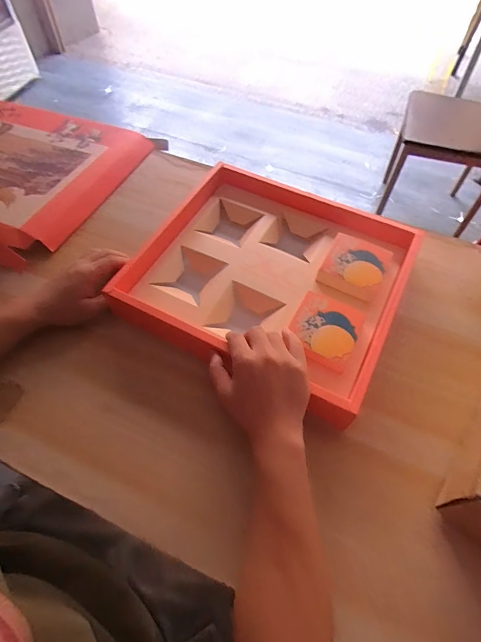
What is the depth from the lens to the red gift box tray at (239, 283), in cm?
56.1
